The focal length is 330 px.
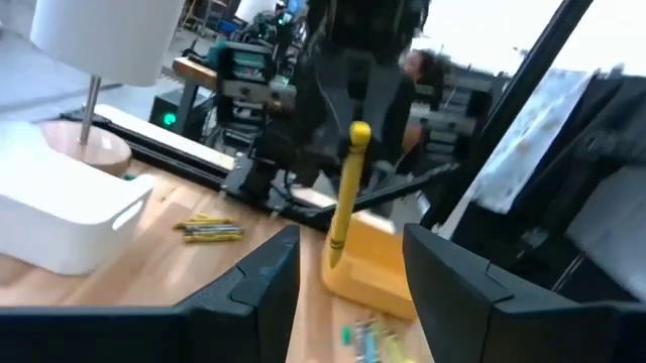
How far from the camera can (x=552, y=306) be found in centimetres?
5.6

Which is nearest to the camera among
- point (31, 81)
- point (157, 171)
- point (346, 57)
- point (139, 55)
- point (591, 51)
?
point (346, 57)

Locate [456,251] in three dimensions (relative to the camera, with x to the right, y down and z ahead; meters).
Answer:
(0.033, 0.017, 0.082)

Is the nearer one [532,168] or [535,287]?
[535,287]

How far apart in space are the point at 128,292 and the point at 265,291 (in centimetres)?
39.0

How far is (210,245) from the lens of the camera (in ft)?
1.65

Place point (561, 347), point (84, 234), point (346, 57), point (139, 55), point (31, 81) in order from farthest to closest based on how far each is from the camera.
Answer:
point (31, 81) → point (139, 55) → point (84, 234) → point (346, 57) → point (561, 347)

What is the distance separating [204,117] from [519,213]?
88.77 inches

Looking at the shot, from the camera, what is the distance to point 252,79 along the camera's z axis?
223 mm

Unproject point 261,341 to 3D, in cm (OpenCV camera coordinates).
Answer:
(-1.2, 3.0, 6.1)

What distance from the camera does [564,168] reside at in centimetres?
199.3

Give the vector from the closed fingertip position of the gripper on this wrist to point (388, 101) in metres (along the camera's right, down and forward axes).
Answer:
(0.028, -0.070, 0.090)

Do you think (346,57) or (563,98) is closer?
(346,57)

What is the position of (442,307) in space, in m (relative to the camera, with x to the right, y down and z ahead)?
(0.028, 0.030, 0.078)

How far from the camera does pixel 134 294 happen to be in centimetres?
37.2

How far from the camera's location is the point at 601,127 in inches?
73.32

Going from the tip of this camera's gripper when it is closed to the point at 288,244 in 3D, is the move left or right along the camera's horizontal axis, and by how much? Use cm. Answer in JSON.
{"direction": "left", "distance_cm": 2.0}

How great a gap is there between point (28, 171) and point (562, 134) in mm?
2540

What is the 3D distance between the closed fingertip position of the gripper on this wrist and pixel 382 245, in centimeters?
53.8

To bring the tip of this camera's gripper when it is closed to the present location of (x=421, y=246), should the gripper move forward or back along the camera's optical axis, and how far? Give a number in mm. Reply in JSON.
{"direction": "back", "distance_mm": 21}

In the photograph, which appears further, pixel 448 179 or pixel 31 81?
pixel 31 81

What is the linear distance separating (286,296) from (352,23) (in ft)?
0.63

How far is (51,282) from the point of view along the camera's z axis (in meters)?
0.34

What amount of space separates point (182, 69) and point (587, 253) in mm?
2356

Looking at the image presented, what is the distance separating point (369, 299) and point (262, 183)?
11.83 inches

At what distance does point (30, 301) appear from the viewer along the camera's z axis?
318 mm

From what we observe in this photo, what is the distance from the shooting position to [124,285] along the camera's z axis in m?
0.38
